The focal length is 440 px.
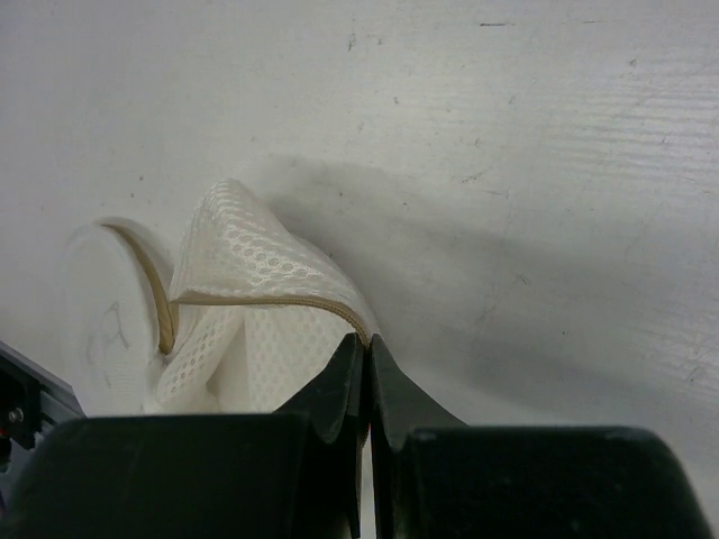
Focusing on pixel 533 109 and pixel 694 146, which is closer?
pixel 694 146

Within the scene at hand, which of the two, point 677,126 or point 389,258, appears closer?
point 677,126

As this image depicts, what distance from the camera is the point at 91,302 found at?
31.4 centimetres

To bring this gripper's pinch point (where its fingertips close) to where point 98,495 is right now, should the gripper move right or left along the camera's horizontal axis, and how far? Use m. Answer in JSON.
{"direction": "left", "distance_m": 0.017}

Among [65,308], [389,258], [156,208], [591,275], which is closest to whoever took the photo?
[591,275]

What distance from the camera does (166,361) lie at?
273 mm

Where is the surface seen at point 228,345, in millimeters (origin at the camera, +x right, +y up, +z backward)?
(-80, -39, -253)

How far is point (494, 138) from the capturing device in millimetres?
173

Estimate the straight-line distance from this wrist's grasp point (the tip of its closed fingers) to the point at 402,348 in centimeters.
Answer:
6.3

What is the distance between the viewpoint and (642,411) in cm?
16.1

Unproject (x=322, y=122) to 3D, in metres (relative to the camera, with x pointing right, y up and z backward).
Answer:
(-0.022, 0.074, -0.211)

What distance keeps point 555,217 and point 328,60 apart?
0.410 feet

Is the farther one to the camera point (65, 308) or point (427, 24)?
point (65, 308)

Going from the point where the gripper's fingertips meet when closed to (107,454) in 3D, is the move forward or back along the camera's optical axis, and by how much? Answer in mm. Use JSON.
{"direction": "back", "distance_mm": 117}

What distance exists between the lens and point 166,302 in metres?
0.279

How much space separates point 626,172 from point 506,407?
0.103 m

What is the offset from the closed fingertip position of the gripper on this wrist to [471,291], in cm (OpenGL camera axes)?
(4.5, 1.2, -3.7)

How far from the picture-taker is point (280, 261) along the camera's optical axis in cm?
17.0

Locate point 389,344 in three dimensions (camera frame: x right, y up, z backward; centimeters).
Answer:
(1.0, -3.2, -21.1)

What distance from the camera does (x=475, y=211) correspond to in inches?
7.12

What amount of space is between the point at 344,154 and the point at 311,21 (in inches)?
2.53

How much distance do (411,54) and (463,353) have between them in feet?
0.423

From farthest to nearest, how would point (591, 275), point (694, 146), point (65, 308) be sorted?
point (65, 308) > point (591, 275) > point (694, 146)

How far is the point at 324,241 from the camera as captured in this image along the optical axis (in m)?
0.221

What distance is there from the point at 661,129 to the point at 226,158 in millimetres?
204

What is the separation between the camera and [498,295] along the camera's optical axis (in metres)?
0.181

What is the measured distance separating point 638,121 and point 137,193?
0.283 m
